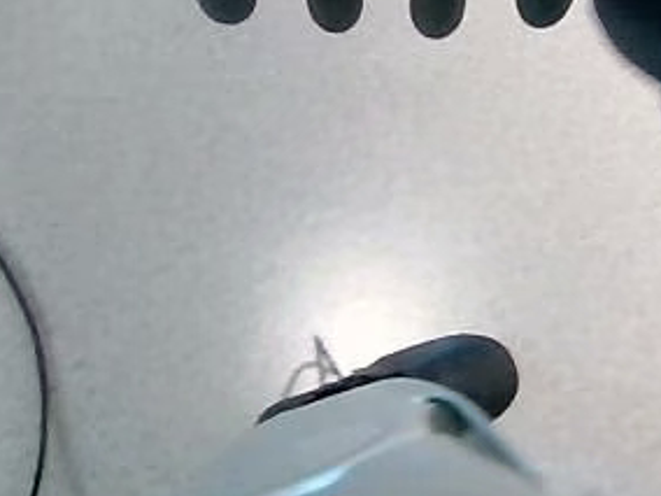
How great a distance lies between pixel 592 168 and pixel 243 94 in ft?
0.786

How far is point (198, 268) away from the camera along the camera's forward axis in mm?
474

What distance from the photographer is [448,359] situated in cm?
43.0

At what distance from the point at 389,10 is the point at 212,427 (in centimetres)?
30.4

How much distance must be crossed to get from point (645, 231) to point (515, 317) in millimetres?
102

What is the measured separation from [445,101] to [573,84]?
0.088 metres

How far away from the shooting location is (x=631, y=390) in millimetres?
419

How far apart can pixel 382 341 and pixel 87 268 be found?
7.65 inches

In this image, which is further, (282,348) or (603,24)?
(282,348)

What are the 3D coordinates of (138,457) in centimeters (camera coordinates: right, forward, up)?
(-11.3, 45.1, -12.5)

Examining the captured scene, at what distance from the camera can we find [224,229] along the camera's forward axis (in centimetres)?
47.8

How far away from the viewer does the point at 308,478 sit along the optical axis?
246 millimetres

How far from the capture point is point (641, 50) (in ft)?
0.197

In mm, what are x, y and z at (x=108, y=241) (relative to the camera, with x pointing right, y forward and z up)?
(-140, 486, 4)

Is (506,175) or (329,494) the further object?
(506,175)

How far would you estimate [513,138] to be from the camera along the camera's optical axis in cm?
47.5

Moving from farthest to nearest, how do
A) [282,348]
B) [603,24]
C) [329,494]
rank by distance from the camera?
1. [282,348]
2. [329,494]
3. [603,24]

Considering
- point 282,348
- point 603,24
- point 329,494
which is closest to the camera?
point 603,24

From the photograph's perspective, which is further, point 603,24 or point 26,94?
point 26,94

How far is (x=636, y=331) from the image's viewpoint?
0.429 m

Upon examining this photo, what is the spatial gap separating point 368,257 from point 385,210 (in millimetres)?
33

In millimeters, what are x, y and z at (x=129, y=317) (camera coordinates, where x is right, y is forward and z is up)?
(-124, 473, -44)

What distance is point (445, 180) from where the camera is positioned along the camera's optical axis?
472mm
